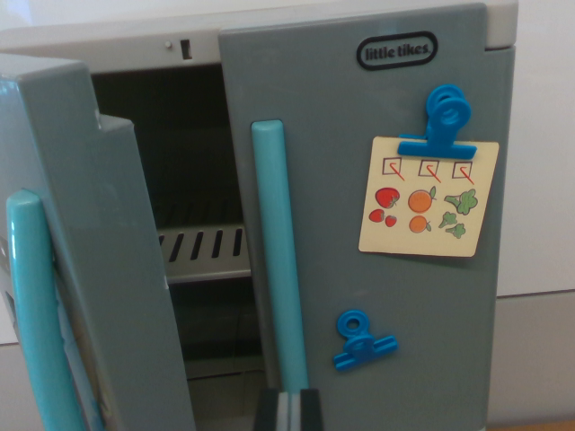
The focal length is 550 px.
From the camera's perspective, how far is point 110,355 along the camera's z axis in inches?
10.91

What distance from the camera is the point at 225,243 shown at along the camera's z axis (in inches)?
19.65

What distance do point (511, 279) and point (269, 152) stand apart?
486 millimetres

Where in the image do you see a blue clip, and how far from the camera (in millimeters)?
[446, 121], 330 millimeters

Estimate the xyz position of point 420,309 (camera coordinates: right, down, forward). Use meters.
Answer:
(0.092, 0.063, 0.393)

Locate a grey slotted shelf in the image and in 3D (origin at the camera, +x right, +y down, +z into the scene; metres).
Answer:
[205, 251], at (-0.078, 0.027, 0.494)

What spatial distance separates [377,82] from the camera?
1.087 feet

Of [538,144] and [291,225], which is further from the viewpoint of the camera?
[538,144]

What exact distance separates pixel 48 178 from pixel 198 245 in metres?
0.268

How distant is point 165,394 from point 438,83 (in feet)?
0.794

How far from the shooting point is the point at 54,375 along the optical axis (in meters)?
0.272

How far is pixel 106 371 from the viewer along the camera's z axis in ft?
0.911

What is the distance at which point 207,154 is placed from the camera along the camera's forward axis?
60.9 cm

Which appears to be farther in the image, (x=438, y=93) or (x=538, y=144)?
(x=538, y=144)

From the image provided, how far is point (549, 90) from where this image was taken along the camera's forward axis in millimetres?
611

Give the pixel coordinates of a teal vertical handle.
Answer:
[277, 251]

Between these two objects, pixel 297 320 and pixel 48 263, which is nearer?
pixel 48 263

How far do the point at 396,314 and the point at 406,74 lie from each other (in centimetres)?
16.7

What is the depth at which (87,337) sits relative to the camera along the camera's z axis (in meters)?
0.269

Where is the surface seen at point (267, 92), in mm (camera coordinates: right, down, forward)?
(-15, -79, 334)

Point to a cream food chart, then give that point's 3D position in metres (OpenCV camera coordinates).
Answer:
(427, 196), at (0.087, -0.016, 0.352)

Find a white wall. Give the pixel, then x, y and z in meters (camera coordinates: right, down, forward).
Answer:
(544, 180), at (0.297, -0.049, 0.652)
